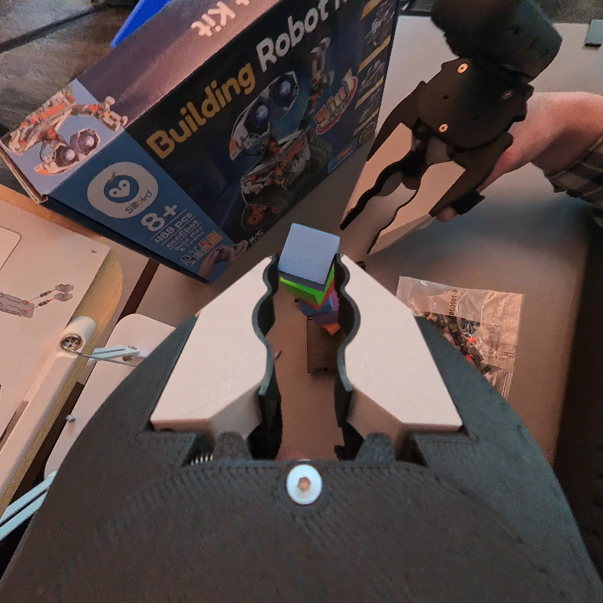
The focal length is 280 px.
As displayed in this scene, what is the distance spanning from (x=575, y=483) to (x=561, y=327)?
0.141m

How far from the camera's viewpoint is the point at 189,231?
27.1 cm

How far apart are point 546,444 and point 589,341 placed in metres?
0.108

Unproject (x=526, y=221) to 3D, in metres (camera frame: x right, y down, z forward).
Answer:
(0.264, -0.096, 0.323)

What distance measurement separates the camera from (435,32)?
41.0 centimetres

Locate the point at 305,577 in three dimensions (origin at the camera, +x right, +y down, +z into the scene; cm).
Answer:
(0.1, 3.8, 4.2)

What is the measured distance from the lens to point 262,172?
0.912 feet

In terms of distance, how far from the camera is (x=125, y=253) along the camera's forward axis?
419mm

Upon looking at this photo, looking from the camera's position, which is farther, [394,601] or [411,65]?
[411,65]

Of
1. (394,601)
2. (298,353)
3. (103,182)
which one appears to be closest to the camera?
(394,601)

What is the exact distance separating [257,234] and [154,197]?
0.541 feet

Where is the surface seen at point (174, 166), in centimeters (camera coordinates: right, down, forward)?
(-9.4, -10.1, 20.6)

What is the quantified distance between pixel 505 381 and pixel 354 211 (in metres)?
0.229

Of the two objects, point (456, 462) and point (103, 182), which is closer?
point (456, 462)

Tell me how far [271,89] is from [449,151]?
0.149 m

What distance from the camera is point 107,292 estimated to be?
8.47 inches

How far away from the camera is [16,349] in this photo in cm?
18.4

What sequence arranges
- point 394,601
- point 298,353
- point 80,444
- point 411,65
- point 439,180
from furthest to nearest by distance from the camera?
point 411,65 > point 298,353 > point 439,180 > point 80,444 > point 394,601

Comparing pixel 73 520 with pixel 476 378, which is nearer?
pixel 73 520

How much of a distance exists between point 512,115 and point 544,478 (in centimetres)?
23.4

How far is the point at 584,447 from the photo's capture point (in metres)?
0.253

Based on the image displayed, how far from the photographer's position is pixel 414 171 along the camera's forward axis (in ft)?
0.887

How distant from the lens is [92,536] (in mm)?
46
